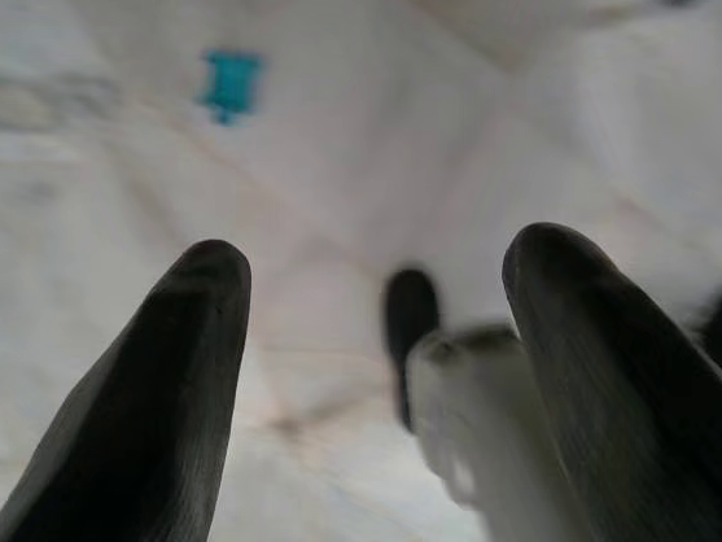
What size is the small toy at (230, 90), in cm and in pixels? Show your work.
Real size ~ 9.2 cm
Endpoints: (227, 125), (235, 50)
Size in pixels = sqrt((235 - 227)**2 + (125 - 50)**2) = 75 px
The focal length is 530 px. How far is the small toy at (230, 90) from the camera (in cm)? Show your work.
Distance from the camera = focal length * real size / size in pixels = 530 * 9.2 / 75 = 65.0 cm
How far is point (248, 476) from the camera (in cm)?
66.5
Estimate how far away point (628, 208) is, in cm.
60.9
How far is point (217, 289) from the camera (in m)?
0.08
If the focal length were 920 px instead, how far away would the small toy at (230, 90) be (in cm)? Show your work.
Distance from the camera = focal length * real size / size in pixels = 920 * 9.2 / 75 = 112.9 cm
